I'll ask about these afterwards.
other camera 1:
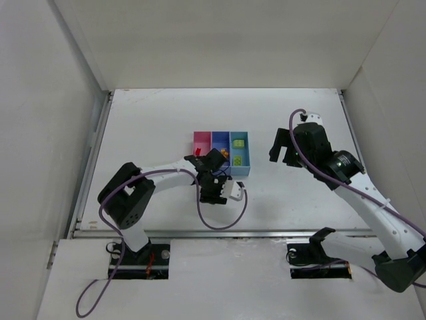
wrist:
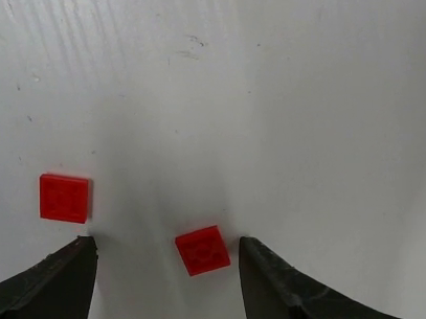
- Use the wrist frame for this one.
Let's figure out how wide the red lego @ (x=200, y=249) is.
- approx. 1.7 cm
